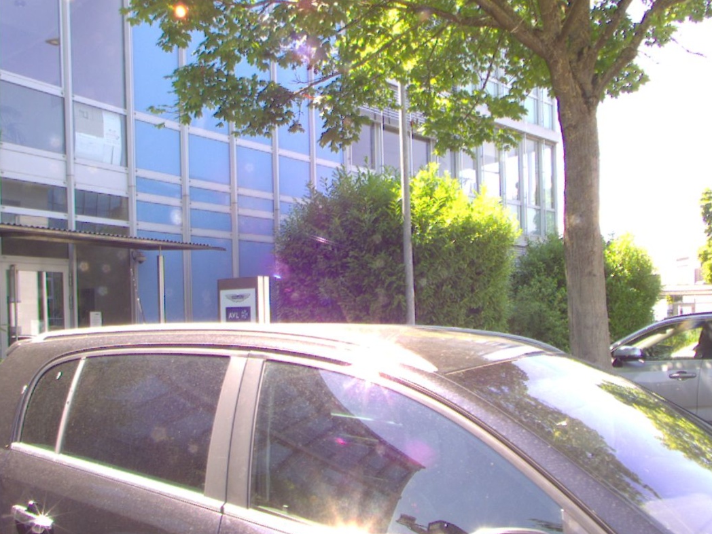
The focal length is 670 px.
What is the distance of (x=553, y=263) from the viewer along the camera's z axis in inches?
719

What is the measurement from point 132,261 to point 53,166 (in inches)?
78.2

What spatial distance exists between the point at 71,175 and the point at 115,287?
2.10m

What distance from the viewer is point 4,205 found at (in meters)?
9.48

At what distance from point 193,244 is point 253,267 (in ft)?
5.31

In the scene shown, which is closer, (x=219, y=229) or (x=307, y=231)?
(x=307, y=231)

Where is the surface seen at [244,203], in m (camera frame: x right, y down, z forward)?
(-2.28, -1.23, 13.66)

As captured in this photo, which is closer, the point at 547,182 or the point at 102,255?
the point at 102,255

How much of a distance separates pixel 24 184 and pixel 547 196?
17.5m

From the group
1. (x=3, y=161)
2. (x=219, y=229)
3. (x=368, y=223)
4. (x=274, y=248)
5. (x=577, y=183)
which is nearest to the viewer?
(x=577, y=183)

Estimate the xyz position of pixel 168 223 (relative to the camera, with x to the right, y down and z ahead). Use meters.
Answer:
(-3.43, -0.75, 12.10)

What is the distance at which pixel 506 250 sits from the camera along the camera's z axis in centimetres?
1247

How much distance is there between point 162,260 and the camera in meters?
12.0

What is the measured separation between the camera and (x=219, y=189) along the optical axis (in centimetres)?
1315

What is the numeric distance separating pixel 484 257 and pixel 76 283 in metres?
6.83

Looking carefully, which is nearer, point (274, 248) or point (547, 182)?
point (274, 248)

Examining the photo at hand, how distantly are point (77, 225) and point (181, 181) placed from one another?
2.44 m

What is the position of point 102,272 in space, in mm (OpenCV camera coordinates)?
(-4591, 95, 11875)

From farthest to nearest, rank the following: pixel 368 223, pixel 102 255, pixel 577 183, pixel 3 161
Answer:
pixel 102 255, pixel 368 223, pixel 3 161, pixel 577 183

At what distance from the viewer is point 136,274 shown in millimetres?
11372

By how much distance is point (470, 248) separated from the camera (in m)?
11.8

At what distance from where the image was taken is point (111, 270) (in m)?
11.8

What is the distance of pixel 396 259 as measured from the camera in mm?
10954
